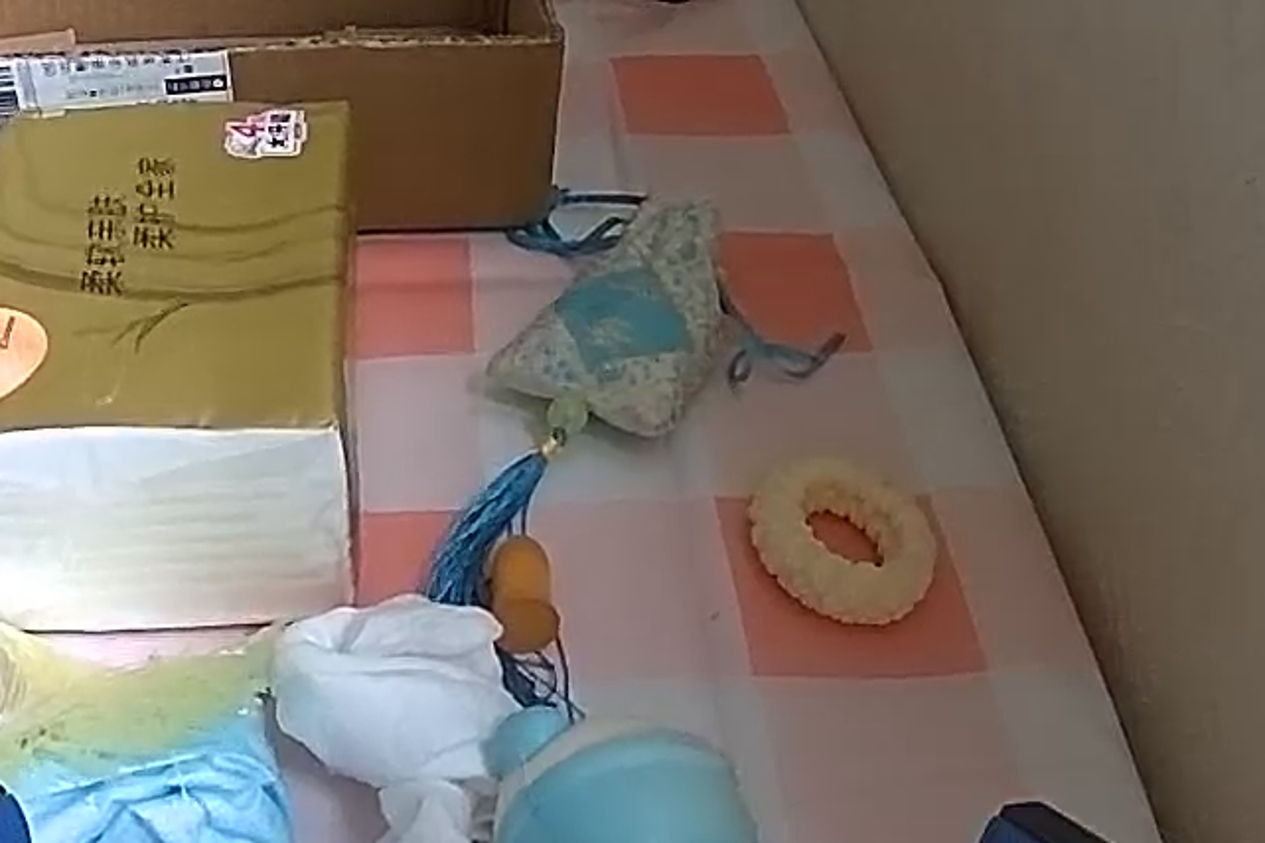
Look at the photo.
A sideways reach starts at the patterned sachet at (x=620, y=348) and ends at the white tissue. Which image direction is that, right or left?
left
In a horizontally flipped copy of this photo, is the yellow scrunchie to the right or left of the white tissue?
left
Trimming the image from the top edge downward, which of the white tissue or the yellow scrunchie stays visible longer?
the white tissue
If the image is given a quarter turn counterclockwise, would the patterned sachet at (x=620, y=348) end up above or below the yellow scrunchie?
below
